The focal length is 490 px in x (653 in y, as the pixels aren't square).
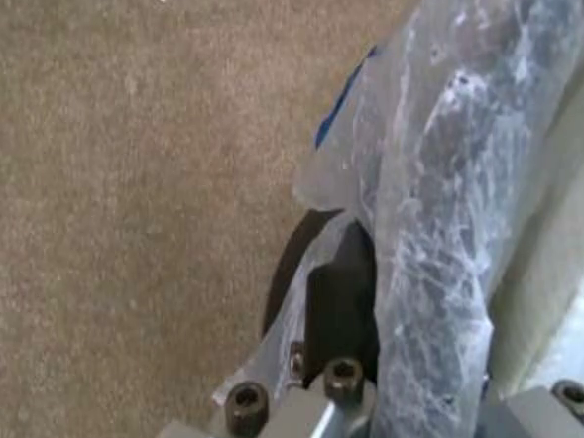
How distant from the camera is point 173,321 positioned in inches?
16.03

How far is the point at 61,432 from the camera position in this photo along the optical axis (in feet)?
1.196

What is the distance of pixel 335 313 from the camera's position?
0.381 feet

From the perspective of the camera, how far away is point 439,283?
9.4 cm

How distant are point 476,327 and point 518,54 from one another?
0.040 meters

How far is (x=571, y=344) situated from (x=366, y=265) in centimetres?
5.0

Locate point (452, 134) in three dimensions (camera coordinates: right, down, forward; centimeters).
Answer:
(3.2, -1.3, 9.5)

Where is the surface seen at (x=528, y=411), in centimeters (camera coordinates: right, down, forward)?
(4.4, 2.7, 8.4)

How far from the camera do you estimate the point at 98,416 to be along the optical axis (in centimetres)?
37.4

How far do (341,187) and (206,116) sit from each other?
0.331 m

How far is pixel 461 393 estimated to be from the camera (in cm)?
9.1

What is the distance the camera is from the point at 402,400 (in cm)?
9.4

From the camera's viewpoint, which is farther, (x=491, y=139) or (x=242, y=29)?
(x=242, y=29)

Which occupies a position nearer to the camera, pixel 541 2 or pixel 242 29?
pixel 541 2

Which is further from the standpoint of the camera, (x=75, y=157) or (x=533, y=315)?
(x=75, y=157)

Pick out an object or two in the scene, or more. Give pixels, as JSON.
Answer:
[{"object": "crinkled clear bag liner", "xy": [438, 227]}]

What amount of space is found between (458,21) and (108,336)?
14.10 inches

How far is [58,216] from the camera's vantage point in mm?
401
